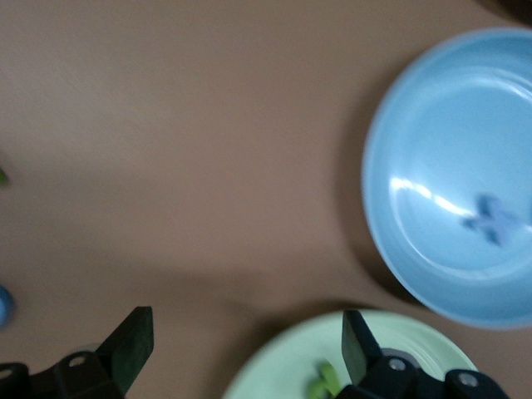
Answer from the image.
Prompt: Is the gripper lined up with the green plate at x=279, y=371 to within 3 centimetres? (yes/no)
Response: No

Prompt: Align with the blue plate at x=447, y=165: left or right?
Response: Looks like right.

Prompt: How far vertically does the blue plate at x=447, y=165 sit from the gripper's forward line, in the gripper's own frame? Round it.
Response: Shift 8 centimetres up to line up.

